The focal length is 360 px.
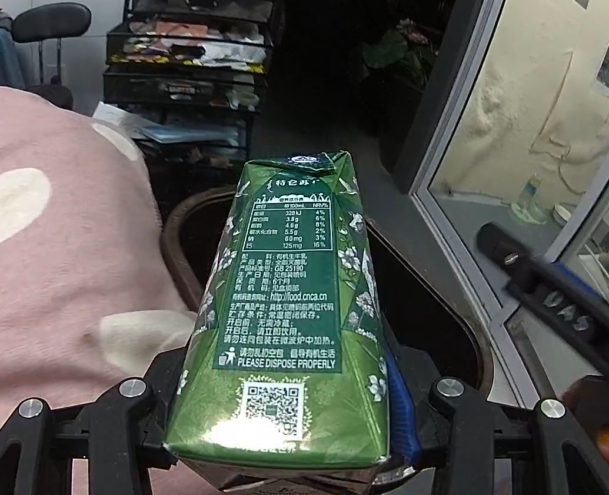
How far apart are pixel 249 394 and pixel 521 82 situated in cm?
183.5

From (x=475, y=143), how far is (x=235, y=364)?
5.806 feet

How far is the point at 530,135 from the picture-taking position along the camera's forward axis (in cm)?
157.5

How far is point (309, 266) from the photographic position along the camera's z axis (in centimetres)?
9.5

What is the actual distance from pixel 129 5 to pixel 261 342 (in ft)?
2.690

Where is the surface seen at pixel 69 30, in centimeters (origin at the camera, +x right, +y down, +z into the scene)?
(-76.2, -69.4, 83.1)

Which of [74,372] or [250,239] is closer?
[250,239]

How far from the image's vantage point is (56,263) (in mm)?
168

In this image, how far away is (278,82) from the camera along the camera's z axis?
272.1 centimetres

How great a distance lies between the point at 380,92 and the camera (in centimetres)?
204.6

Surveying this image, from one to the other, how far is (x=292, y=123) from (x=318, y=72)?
1176 mm

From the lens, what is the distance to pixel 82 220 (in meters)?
0.201

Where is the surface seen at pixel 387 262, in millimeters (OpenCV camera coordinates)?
(85, 16, 362)

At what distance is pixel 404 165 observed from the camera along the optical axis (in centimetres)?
173.0

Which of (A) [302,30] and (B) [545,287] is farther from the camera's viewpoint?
(A) [302,30]

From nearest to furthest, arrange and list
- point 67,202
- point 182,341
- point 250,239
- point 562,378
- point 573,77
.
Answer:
point 250,239, point 182,341, point 67,202, point 562,378, point 573,77

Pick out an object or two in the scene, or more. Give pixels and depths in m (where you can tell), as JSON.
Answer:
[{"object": "green carton", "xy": [289, 315], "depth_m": 0.086}, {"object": "glass door", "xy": [557, 115]}, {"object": "pink spotted blanket", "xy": [16, 256], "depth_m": 0.163}, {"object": "bin", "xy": [433, 304], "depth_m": 0.327}]

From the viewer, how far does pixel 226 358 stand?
78mm
